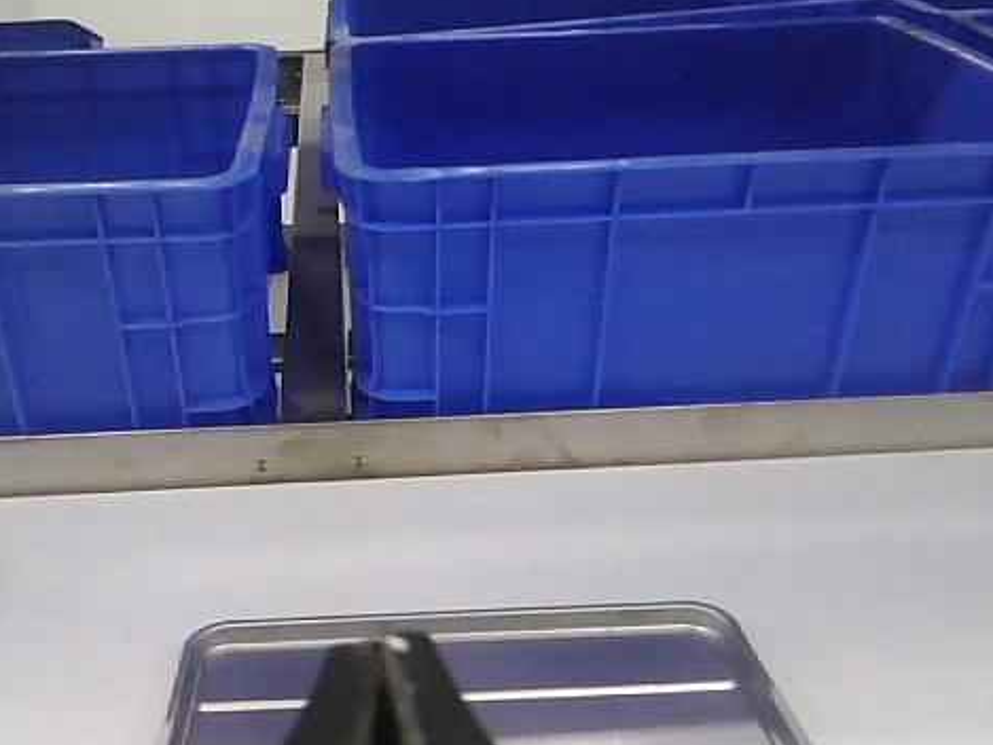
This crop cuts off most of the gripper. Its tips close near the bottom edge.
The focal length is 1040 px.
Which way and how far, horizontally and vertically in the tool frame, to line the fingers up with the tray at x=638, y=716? 0.102 meters right; 0.173 meters down
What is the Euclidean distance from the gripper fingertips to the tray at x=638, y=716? 0.314 meters
